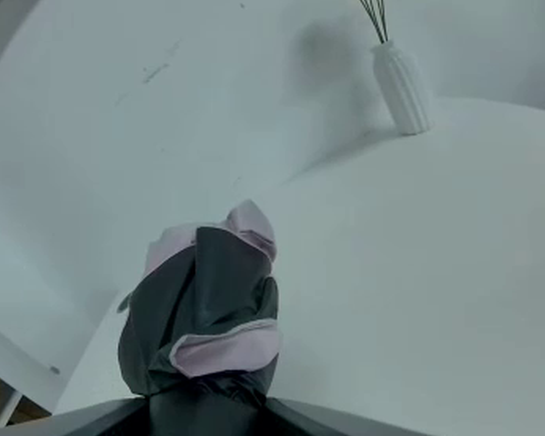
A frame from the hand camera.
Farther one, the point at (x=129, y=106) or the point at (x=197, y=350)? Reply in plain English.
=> It would be the point at (x=129, y=106).
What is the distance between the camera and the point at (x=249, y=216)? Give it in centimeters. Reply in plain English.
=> The camera is 14 centimetres from the point at (x=249, y=216).
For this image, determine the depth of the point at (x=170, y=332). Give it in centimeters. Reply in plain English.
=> 9 centimetres, roughly.
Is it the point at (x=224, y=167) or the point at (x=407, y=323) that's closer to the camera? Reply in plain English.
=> The point at (x=407, y=323), I think.
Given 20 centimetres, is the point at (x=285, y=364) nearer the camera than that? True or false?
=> True.
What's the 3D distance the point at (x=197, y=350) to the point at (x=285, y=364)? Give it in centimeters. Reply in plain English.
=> 9 centimetres or so.
